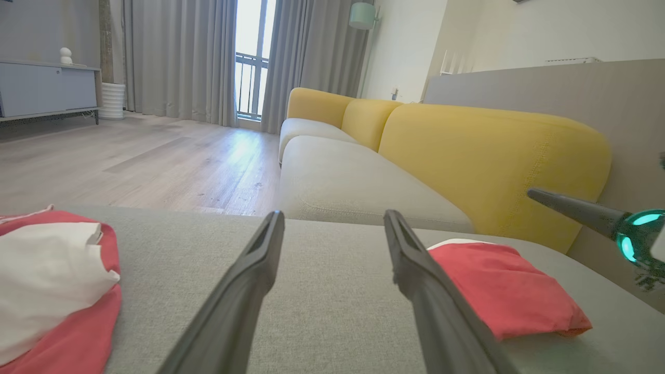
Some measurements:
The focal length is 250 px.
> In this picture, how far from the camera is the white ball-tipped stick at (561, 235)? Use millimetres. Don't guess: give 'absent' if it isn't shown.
absent
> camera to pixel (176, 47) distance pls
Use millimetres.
3078 mm.
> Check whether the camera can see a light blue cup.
No
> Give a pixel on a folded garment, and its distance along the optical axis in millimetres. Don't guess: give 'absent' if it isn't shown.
(504, 286), 278 mm
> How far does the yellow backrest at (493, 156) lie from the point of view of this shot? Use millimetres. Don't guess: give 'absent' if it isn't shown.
It's about 772 mm away.
